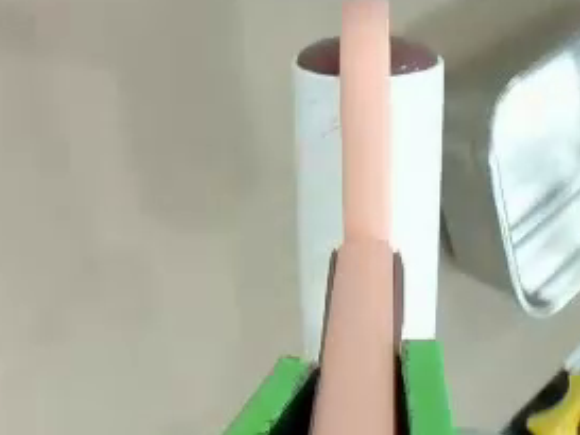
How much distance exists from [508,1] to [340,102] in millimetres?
250

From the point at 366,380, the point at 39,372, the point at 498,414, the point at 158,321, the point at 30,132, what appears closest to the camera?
the point at 366,380

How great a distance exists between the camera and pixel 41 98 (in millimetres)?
266

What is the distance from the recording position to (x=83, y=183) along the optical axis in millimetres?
283

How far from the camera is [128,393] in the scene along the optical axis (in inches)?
12.32

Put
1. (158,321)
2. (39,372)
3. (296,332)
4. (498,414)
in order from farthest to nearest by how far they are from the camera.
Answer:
(498,414) → (296,332) → (158,321) → (39,372)

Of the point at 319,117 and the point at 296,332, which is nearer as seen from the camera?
the point at 319,117

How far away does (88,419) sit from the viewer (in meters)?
0.305

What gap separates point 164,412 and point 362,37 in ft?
0.677

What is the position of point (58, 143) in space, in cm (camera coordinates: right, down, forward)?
(-8.5, -2.7, 27.4)

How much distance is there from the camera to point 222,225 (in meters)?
0.323

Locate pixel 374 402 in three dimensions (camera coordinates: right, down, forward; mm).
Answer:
(15, 34, 138)

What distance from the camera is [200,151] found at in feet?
1.012

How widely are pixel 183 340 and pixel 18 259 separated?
82 mm

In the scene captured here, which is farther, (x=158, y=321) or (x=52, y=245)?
(x=158, y=321)

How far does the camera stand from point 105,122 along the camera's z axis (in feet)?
0.926

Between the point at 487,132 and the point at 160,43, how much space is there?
0.143 meters

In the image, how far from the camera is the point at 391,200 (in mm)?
189

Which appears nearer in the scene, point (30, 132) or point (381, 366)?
point (381, 366)

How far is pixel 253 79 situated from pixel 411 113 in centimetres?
12.9

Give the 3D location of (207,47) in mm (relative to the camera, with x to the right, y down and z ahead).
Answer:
(-33, -67, 299)

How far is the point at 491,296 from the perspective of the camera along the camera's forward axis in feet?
1.432

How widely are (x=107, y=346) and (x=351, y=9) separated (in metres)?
0.182
